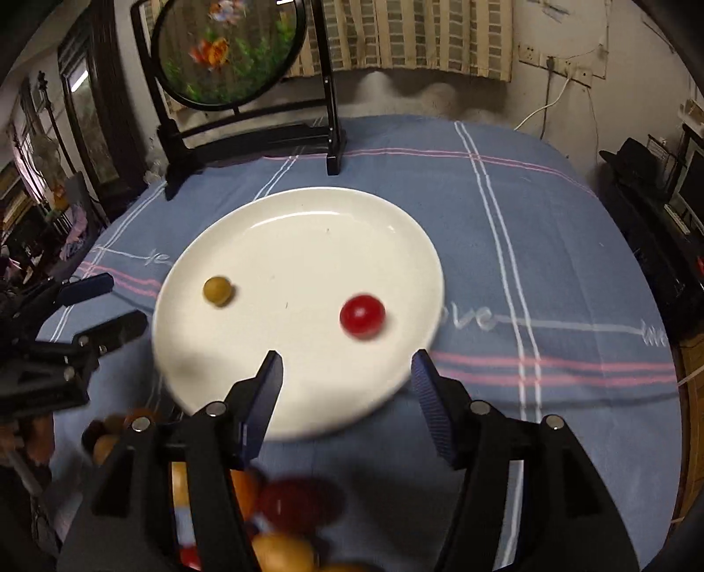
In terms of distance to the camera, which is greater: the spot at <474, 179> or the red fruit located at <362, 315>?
The spot at <474, 179> is more distant.
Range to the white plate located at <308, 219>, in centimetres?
About 29.0 centimetres from the camera.
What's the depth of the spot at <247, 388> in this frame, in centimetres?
Maybe 8.5 centimetres.
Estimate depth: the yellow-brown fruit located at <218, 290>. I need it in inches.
Depth: 8.7 inches.
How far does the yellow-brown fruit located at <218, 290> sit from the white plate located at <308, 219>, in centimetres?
12.6 centimetres or so.
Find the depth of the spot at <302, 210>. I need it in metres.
0.293 metres.
